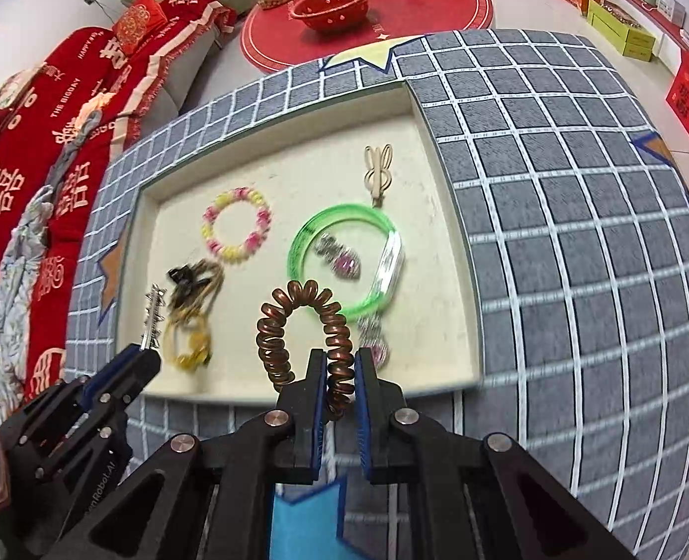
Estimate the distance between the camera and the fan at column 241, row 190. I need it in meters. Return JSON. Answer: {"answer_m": null}
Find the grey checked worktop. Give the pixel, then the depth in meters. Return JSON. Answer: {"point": [570, 241], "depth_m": 0.158}
